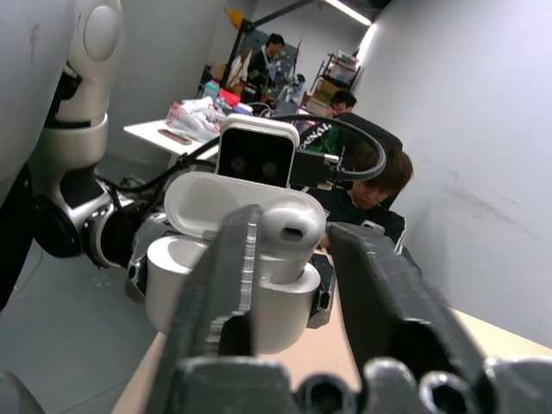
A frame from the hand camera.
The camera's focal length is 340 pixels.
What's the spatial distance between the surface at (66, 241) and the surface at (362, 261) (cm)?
31.9
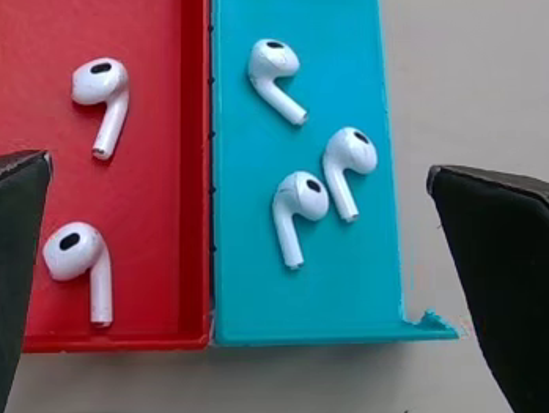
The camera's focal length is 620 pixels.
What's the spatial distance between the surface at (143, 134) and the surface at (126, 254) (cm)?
3.8
